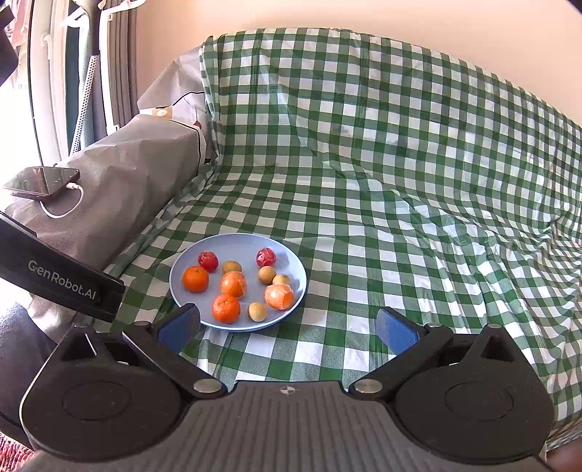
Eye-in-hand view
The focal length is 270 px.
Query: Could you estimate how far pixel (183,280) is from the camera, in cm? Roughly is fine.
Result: 37 cm
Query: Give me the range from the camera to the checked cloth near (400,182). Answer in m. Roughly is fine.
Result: 0.66 m
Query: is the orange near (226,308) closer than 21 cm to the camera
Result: No
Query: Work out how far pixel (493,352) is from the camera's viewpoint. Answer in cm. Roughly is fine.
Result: 7 cm
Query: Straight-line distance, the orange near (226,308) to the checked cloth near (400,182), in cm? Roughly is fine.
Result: 56 cm
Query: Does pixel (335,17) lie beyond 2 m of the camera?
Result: No
